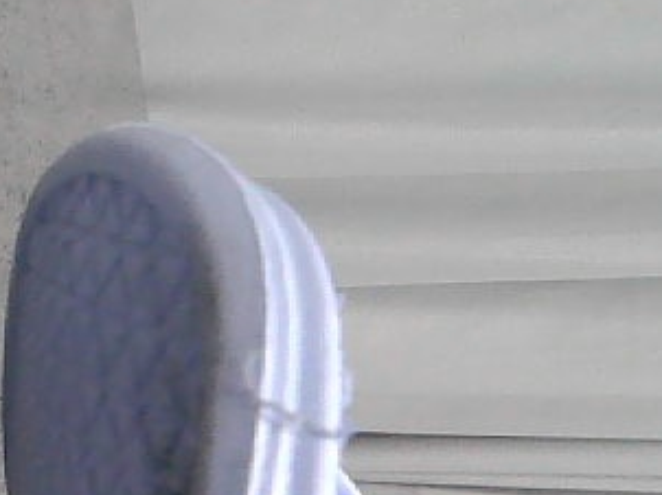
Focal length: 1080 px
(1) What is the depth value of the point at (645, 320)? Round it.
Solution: ~92 centimetres.
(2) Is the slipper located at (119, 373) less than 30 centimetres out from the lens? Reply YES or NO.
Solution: YES.
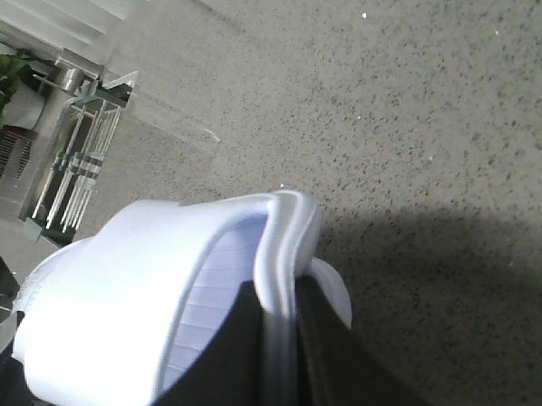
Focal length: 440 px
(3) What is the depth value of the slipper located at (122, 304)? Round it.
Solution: ~14 centimetres.
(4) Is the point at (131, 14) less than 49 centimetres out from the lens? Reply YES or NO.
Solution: NO.
